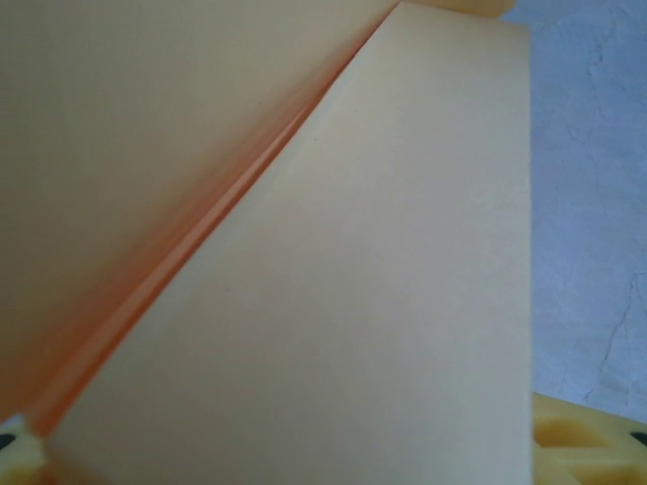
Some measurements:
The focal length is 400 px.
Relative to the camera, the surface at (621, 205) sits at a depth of 22.2 cm.
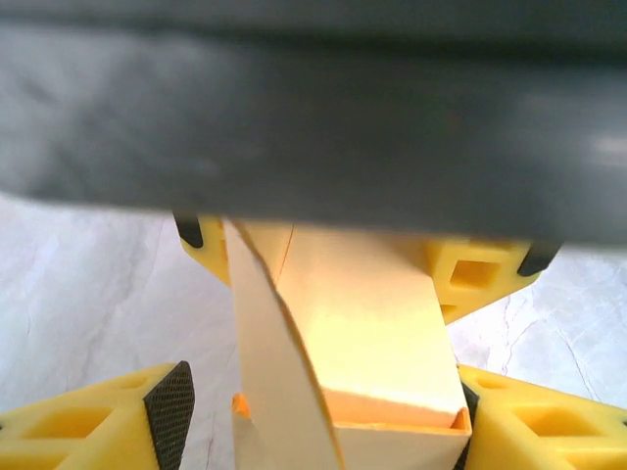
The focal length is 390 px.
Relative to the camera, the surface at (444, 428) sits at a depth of 6.8 cm.
